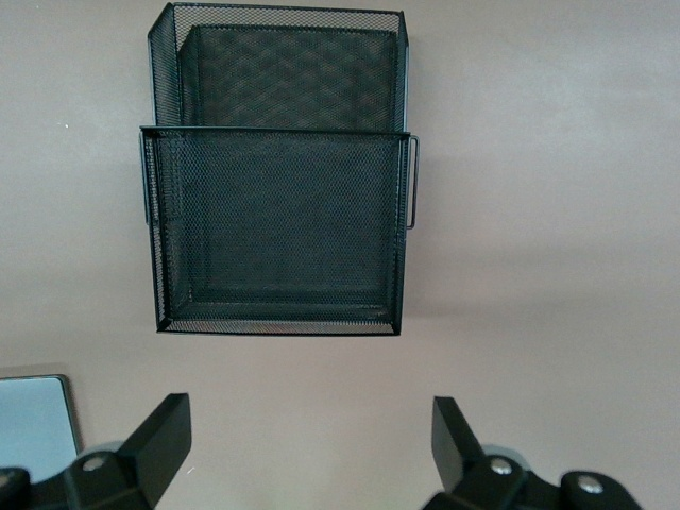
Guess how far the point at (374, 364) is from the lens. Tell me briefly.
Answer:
58.3 cm from the camera.
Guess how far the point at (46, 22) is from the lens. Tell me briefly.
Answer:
48.4 cm from the camera.
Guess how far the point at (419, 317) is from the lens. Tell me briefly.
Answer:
57.0 cm from the camera.
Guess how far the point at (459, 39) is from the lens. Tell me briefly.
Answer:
49.8 cm from the camera.
